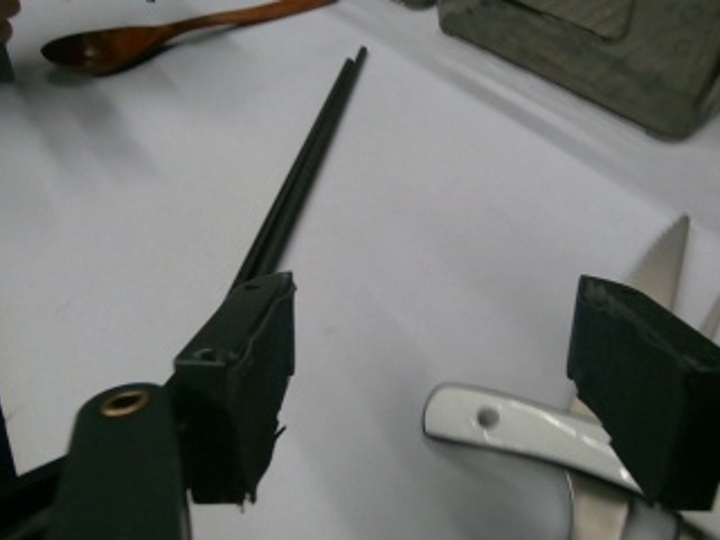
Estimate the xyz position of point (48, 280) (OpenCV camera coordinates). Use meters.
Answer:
(-0.134, 0.004, 0.216)

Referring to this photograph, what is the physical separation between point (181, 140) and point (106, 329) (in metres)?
0.11

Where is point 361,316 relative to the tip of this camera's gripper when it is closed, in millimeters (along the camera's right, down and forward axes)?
(-14, 10, 62)

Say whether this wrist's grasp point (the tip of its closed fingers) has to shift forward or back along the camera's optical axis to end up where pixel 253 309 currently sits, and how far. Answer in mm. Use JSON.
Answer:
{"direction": "back", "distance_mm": 28}

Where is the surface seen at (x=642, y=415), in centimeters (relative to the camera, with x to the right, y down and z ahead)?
(4.3, 2.2, 7.2)

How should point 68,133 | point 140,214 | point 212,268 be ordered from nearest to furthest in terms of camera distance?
point 212,268 → point 140,214 → point 68,133

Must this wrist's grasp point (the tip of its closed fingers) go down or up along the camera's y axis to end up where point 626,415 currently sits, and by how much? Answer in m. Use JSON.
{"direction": "down", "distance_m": 0.017}

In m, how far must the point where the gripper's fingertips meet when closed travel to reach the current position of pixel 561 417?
0.05

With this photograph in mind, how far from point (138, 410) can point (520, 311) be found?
0.418 feet

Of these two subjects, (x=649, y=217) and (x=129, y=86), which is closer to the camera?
(x=649, y=217)

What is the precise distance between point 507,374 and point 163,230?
0.16 m

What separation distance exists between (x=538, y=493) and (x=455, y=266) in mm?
80

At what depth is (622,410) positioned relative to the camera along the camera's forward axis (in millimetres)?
78

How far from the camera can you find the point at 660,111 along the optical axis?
0.613ft

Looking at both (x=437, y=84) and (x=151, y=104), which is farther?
(x=151, y=104)

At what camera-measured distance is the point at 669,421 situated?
0.216ft

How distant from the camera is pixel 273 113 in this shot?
0.26 m

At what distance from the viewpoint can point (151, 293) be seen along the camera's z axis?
20.0cm

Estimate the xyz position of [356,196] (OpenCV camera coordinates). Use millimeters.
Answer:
(-1, -31, 209)

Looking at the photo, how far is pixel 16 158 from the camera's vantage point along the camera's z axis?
278mm

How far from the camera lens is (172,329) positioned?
0.19 m

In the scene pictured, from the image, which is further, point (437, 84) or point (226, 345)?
point (437, 84)

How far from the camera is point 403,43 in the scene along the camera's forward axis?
0.27 meters

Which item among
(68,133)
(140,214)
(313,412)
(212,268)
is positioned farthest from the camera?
(68,133)

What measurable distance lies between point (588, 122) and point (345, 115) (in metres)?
0.11

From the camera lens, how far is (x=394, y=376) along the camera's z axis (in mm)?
157
